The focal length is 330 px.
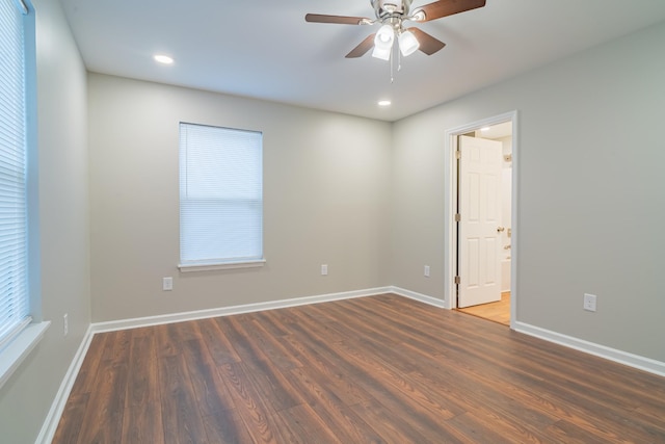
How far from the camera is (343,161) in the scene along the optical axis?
4504mm

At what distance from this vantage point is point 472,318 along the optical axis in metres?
3.67

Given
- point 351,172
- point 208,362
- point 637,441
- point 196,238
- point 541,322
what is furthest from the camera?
point 351,172

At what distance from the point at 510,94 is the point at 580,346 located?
7.81 feet

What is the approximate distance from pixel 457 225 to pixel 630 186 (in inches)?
67.6

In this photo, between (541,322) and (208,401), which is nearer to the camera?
(208,401)

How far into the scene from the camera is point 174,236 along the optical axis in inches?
138

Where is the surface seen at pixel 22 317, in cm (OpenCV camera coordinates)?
(-141, 43, 151)

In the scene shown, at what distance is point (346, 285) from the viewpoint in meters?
4.55

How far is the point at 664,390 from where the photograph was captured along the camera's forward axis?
213 cm

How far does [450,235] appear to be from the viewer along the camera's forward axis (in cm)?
399

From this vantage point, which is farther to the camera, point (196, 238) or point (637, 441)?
point (196, 238)

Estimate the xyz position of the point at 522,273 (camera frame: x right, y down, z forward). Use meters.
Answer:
(1.83, 0.50, 3.21)

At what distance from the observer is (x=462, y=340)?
301cm

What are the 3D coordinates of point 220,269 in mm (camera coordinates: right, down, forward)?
(-1251, 535, 3730)

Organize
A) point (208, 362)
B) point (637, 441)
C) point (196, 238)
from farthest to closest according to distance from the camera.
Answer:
1. point (196, 238)
2. point (208, 362)
3. point (637, 441)

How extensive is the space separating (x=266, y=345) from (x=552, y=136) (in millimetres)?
3128

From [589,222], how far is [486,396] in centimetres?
172

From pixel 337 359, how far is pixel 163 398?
1.21m

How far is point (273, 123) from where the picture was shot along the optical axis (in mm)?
4023

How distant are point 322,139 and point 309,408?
10.6 ft

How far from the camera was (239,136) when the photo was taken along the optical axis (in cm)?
387
